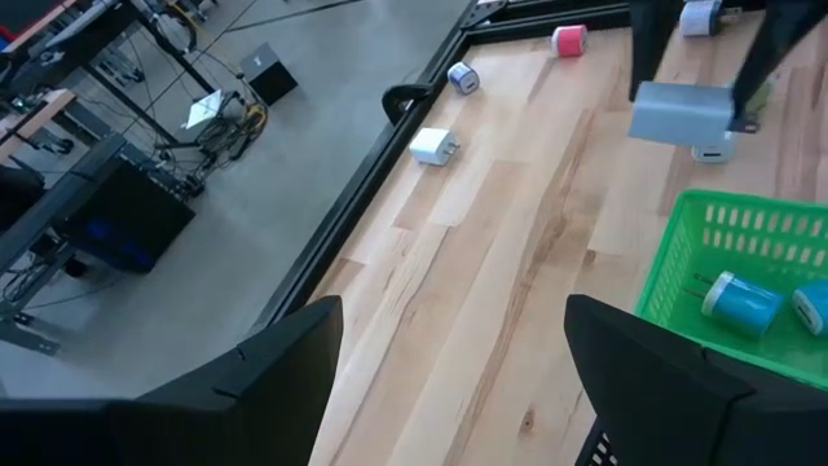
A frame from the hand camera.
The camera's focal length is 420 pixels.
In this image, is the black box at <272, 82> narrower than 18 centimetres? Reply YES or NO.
NO.
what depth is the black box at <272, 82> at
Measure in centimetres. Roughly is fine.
Approximately 308 centimetres.
